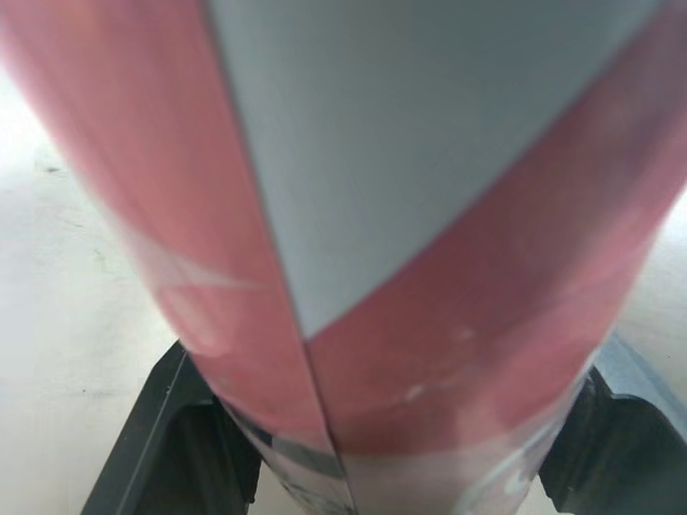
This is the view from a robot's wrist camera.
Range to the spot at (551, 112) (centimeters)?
It's about 5.2 centimeters away.

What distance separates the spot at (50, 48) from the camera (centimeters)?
Maybe 6.5 centimeters.

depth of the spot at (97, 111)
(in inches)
Roughly 2.5 inches.

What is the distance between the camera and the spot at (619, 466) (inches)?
2.4 inches.

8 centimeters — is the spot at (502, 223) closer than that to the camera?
Yes.

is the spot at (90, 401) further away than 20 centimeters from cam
No.

